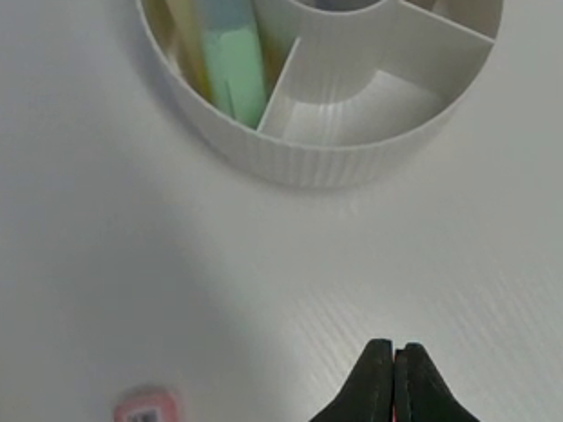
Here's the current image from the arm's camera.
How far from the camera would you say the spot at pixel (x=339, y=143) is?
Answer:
35.0 cm
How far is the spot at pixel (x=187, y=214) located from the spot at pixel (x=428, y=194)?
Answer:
12.1 cm
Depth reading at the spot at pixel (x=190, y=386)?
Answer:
34.5 cm
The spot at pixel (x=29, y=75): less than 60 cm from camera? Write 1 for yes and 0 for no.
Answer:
1
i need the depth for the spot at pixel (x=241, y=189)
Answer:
36.5 cm
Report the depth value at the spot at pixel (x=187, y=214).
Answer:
36.2 cm
